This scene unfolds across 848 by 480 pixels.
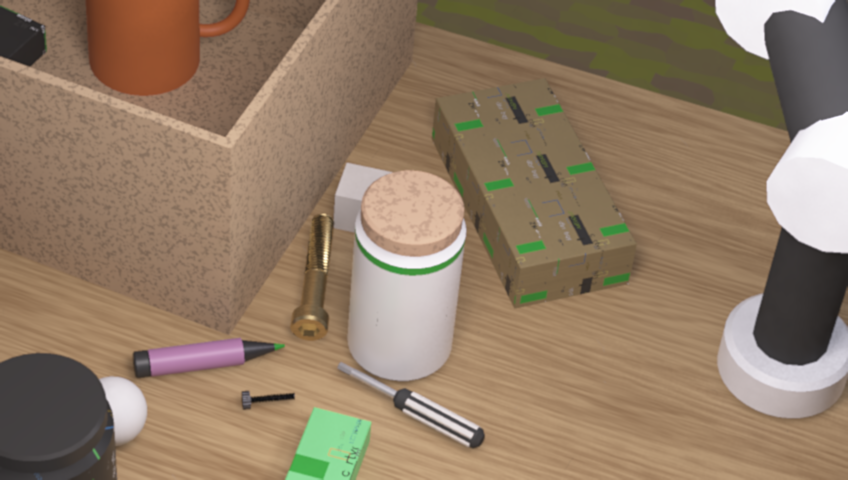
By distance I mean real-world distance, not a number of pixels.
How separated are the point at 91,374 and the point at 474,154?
0.360 meters

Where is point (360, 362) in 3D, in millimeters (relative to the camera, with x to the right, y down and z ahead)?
(-41, 79, 1375)

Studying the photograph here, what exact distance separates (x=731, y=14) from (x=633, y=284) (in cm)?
30.3

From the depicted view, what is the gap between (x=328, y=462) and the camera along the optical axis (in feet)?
4.272

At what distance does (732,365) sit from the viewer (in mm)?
1374

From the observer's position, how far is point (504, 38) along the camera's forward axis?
2943 mm

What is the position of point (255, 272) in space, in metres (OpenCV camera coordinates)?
(-0.110, 0.021, 1.401)

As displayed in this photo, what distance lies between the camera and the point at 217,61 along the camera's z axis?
1570 millimetres

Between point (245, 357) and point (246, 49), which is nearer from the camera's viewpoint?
point (245, 357)

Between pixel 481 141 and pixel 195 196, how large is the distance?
24.6 cm

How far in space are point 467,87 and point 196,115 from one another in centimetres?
20.1

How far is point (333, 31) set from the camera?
1.382 m

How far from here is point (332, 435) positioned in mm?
1317

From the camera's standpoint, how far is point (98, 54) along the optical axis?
1.527m

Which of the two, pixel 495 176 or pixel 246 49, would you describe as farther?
pixel 246 49

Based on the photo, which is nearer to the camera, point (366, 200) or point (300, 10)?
point (366, 200)

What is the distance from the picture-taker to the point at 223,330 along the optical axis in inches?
54.84
